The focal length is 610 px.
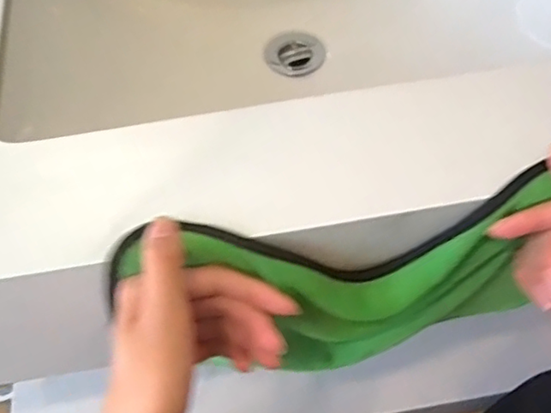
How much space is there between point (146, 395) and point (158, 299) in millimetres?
45

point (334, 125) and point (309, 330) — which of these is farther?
point (309, 330)

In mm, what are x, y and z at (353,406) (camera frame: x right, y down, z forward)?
(95, 244, 749)

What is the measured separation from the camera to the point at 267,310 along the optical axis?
1.046ft

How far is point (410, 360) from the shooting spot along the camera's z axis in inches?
29.33

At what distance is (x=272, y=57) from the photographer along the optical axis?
61.4 cm

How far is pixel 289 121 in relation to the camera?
0.354 meters

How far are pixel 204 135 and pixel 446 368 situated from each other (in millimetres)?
504

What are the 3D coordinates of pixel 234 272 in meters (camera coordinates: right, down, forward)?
(-0.022, 0.035, 0.322)

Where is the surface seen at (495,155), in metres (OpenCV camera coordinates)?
(0.120, -0.028, 0.335)

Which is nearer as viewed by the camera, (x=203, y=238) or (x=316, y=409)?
(x=203, y=238)

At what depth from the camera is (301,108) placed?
0.355 metres

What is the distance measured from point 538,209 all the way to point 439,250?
0.055m

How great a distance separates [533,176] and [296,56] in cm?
33.4

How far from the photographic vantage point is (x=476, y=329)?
0.713m

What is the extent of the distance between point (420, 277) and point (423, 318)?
0.336 ft

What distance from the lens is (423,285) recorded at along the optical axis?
34.5cm

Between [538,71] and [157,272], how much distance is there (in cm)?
25.2

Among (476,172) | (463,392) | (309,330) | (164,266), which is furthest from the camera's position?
(463,392)

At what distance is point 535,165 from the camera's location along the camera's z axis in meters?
0.331

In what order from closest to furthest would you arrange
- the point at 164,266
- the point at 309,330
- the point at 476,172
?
the point at 164,266
the point at 476,172
the point at 309,330

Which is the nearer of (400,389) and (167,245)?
(167,245)

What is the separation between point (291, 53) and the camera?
24.14 inches
